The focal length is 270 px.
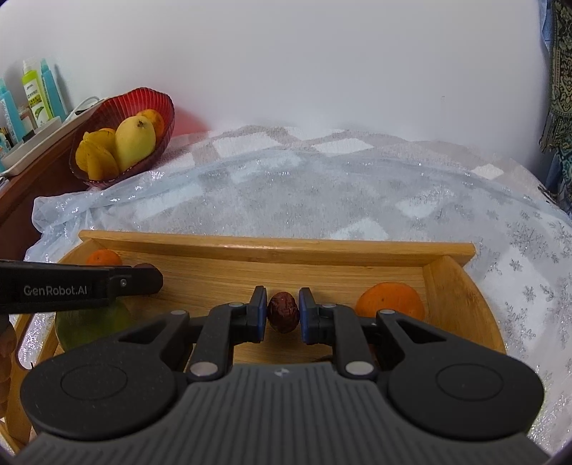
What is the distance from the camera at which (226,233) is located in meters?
0.250

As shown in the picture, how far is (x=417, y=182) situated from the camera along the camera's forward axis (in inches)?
11.13

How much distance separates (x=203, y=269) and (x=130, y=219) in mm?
152

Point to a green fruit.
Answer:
(93, 322)

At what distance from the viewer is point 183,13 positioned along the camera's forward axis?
1.138 feet

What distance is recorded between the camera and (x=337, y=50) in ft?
1.198

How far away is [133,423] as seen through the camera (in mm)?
34

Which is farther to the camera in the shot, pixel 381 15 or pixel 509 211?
pixel 381 15

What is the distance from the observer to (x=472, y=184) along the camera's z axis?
27.6cm

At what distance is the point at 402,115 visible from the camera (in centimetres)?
41.7

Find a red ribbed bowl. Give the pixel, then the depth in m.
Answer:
[142,104], 0.425 m

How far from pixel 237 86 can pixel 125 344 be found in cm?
49.2

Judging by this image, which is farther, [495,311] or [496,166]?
[496,166]

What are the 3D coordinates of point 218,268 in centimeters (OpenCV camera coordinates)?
(-5.2, 3.2, 20.6)

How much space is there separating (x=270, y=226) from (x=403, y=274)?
12.7cm

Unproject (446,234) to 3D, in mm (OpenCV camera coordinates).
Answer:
(153, 6, 217)

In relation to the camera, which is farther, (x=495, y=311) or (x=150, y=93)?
(x=150, y=93)

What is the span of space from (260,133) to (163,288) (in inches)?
13.32

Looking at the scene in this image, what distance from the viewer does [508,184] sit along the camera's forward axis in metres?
0.277
